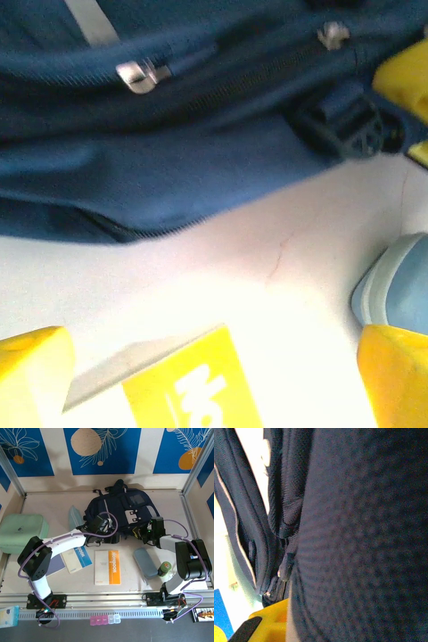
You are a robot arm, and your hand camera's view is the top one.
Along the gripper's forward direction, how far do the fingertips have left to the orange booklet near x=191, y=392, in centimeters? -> 5.2cm.
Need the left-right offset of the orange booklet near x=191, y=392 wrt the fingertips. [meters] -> Left 0.011m.
